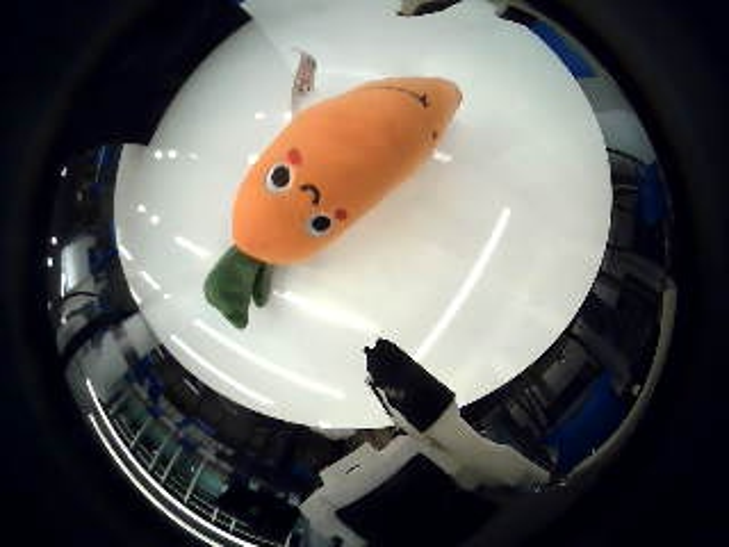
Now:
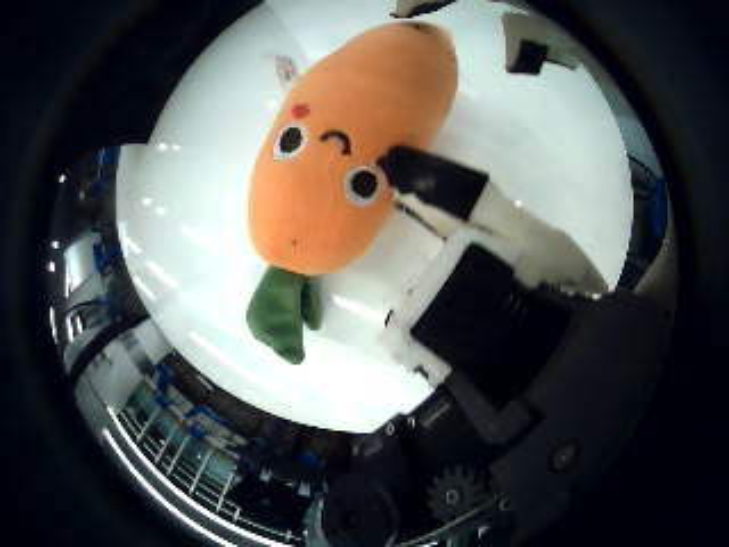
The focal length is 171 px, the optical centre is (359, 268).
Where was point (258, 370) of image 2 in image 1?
[228, 353]
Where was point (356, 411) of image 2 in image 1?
[320, 399]
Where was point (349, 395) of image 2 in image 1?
[309, 379]
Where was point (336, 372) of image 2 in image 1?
[292, 351]
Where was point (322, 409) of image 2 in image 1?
[288, 397]
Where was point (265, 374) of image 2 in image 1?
[234, 357]
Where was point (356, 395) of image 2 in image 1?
[315, 379]
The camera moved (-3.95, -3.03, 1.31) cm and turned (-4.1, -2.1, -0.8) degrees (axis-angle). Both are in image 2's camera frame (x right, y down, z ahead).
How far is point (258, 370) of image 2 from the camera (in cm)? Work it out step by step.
Match in image 1: (228, 353)
Lens distortion: too large to triangulate
Estimated depth ≈ 16.7 cm
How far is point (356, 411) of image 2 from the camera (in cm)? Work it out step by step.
Match in image 1: (320, 399)
Lens distortion: too large to triangulate
Estimated depth ≈ 17.2 cm
